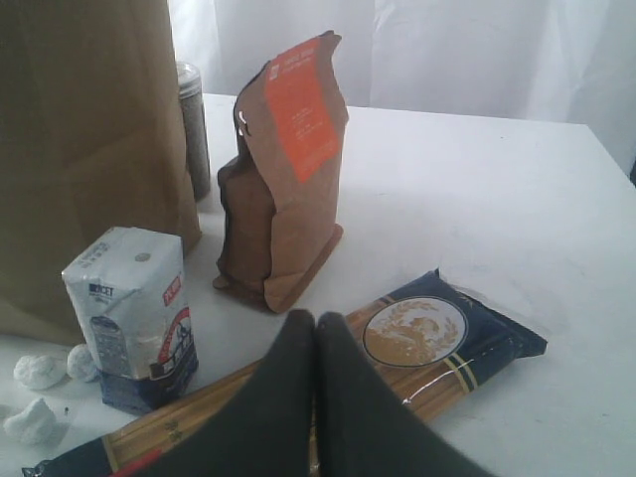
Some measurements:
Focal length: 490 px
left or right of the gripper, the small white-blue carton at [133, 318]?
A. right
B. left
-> B. left
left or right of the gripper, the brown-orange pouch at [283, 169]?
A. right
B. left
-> B. left
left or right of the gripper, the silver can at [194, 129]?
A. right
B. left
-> B. left
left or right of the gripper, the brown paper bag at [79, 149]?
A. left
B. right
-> A. left
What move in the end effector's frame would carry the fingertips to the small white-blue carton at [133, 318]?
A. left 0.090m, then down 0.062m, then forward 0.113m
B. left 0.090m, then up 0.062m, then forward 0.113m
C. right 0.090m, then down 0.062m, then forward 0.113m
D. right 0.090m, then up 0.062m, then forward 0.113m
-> A. left 0.090m, then down 0.062m, then forward 0.113m
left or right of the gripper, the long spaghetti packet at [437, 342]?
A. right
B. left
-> A. right
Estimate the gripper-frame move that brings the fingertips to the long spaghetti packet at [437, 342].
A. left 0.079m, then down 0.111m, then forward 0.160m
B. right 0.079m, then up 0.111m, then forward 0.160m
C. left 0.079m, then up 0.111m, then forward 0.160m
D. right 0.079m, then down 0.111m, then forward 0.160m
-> D. right 0.079m, then down 0.111m, then forward 0.160m
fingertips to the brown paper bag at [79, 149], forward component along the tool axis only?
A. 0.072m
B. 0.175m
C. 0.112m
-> B. 0.175m
